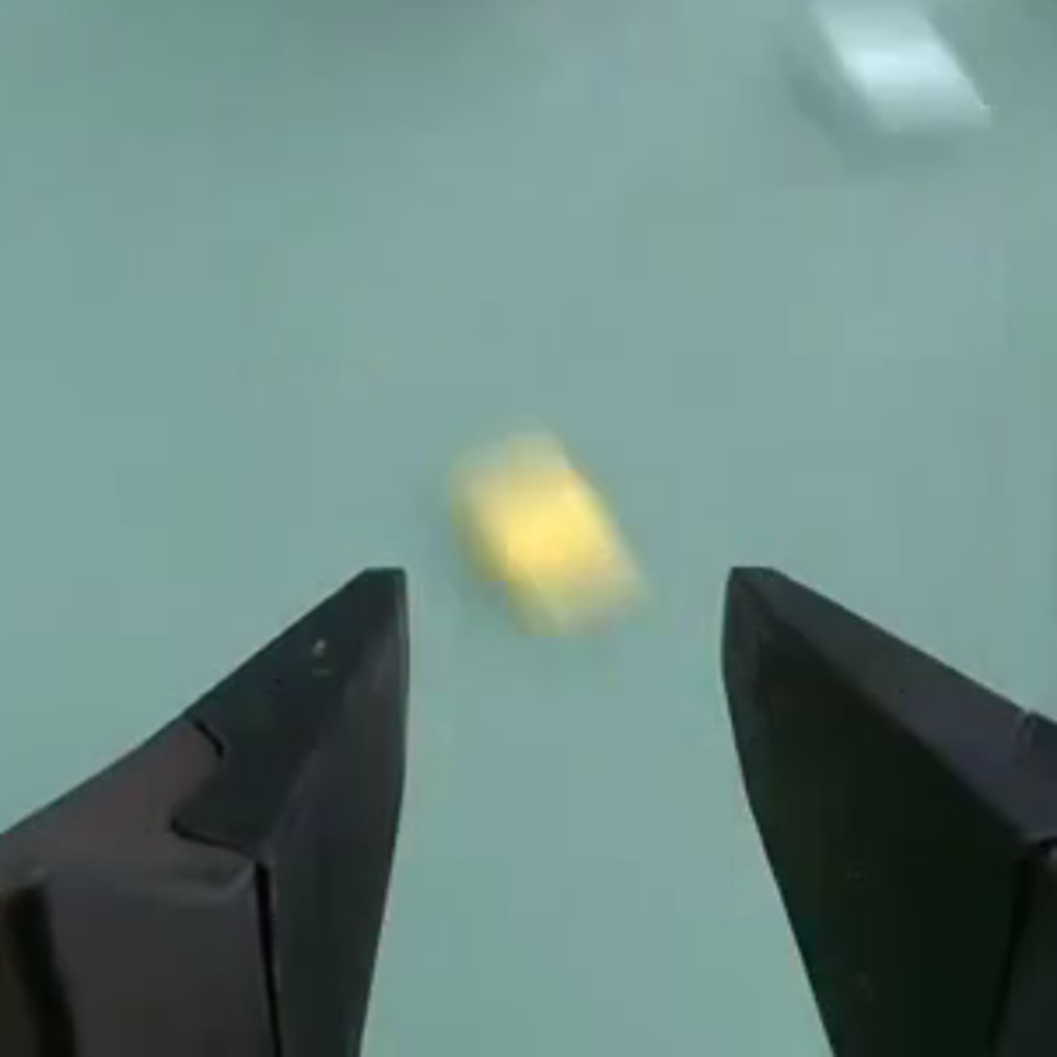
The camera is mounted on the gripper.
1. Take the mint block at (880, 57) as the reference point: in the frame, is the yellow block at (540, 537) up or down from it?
down
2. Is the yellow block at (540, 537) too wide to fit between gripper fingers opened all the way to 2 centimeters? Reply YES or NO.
YES
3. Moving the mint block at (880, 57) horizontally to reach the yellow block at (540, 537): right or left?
left
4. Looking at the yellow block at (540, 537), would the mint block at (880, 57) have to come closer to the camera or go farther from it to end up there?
closer
